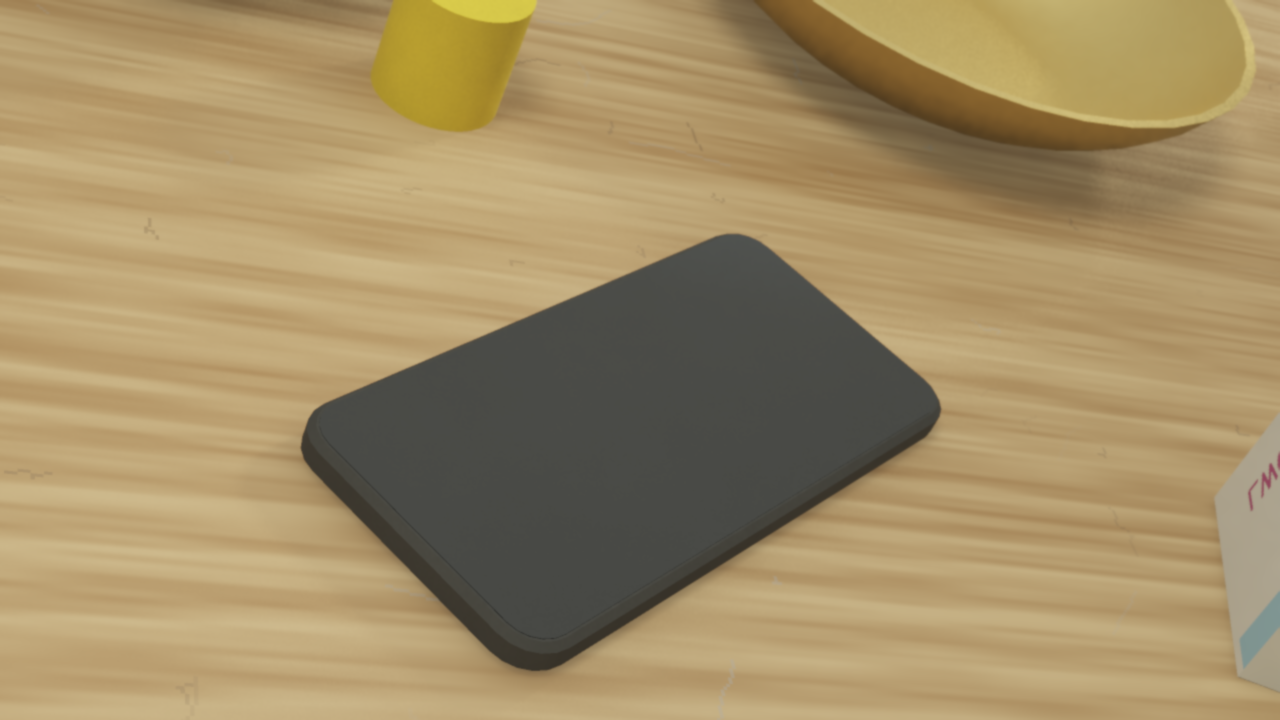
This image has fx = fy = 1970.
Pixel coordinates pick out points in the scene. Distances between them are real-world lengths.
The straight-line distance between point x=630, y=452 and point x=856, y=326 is 84 mm.
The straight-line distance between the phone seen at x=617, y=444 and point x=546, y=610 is 51 mm.
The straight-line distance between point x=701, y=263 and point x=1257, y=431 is 154 mm.
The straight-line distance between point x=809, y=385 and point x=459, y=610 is 112 mm.
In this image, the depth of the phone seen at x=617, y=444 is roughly 396 mm.
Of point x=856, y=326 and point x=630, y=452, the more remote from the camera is point x=856, y=326.
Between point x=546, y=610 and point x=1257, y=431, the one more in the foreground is point x=546, y=610.
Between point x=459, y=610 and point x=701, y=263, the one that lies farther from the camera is point x=701, y=263.
